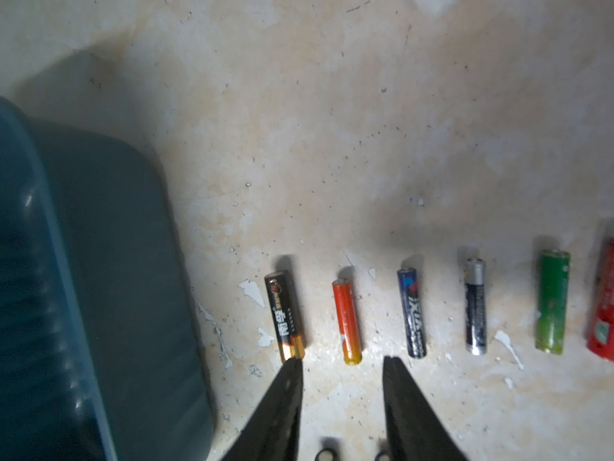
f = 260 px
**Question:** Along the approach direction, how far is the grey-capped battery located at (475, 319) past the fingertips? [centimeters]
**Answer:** 3.0

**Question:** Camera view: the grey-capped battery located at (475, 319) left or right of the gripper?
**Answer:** right

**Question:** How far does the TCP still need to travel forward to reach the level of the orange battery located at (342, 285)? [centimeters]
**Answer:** 4.9

